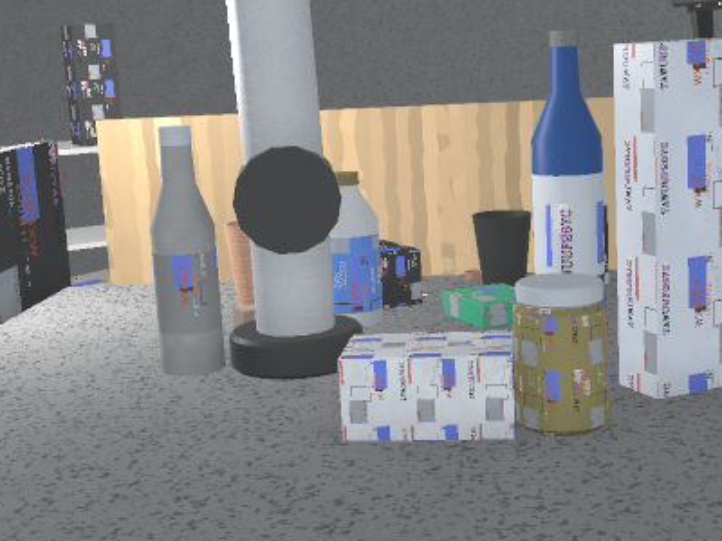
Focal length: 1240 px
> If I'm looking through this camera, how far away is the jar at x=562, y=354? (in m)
0.91
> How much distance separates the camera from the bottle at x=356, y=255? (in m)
1.31
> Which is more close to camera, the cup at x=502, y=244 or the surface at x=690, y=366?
surface at x=690, y=366
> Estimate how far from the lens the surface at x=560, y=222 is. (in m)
1.31
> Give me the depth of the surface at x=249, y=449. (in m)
0.94
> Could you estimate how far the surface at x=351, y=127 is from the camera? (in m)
1.79
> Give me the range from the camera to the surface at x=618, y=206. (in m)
1.02
